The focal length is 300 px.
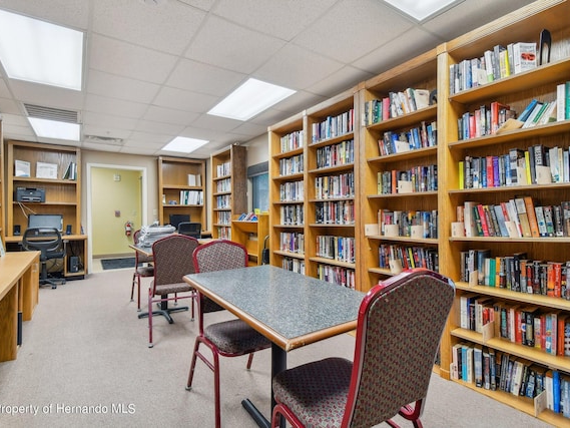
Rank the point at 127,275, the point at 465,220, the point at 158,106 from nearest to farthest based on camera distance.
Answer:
the point at 465,220
the point at 158,106
the point at 127,275

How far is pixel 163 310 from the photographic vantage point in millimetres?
3348

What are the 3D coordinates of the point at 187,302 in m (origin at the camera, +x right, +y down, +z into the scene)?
(-1.24, 1.12, 3.78)

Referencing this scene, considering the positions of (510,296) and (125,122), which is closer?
(510,296)

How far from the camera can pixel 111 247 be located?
25.6 ft

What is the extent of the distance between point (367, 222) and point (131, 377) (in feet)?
7.32

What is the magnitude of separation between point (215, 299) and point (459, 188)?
6.08ft

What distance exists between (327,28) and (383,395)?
87.7 inches

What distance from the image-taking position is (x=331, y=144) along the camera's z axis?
3351 mm

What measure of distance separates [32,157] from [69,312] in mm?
3374

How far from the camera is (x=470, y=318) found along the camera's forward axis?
2.16m

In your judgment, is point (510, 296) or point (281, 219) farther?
point (281, 219)

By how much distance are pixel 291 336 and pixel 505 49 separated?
2264 millimetres

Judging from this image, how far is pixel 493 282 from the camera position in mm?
2083

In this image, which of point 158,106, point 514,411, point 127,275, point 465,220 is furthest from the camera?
point 127,275

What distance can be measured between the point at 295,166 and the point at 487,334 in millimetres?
2536

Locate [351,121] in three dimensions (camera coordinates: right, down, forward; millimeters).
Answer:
(643, -904, 2989)

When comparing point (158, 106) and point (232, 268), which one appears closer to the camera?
point (232, 268)

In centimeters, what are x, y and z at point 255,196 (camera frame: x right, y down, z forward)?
(-51, -29, 521)

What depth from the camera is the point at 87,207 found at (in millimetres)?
5592

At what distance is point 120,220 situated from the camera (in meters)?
7.92

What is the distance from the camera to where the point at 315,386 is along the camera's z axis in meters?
1.20

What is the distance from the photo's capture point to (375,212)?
9.39 ft
